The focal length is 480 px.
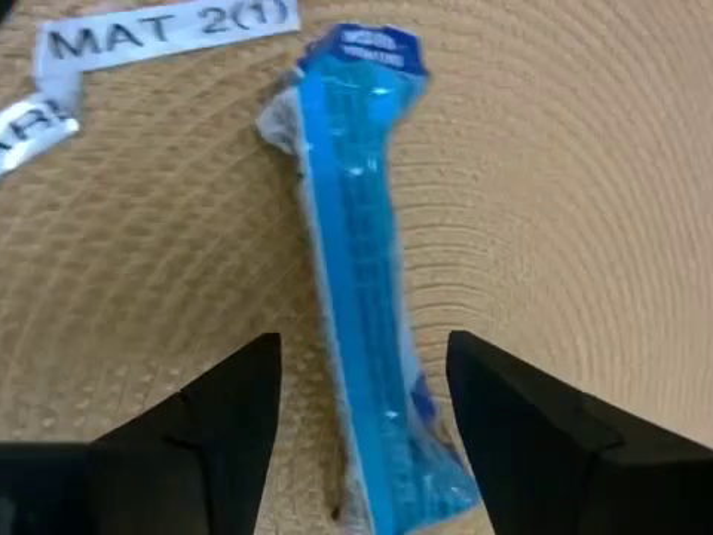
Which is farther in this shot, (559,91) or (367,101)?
(559,91)

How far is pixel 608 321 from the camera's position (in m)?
0.172

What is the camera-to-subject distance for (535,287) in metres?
0.154

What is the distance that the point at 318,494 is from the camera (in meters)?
0.124

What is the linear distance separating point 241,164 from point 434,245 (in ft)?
0.187

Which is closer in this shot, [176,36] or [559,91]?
[176,36]

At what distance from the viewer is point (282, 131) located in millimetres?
99

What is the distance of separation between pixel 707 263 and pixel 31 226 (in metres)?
0.228

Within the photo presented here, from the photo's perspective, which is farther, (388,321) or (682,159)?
(682,159)

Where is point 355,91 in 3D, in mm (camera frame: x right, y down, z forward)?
(0, -33, 91)

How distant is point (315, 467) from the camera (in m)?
0.123

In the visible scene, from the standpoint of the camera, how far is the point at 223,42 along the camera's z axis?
0.335ft

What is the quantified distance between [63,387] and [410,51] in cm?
10.0

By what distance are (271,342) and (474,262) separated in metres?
0.070

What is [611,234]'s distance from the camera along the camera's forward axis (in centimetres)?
16.8

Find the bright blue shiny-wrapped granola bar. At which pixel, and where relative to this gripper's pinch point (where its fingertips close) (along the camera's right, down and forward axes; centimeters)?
[363, 256], offset (-0.1, -2.2, -1.5)

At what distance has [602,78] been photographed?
158 mm

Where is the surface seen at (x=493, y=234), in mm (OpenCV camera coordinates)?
(40, -10, 144)
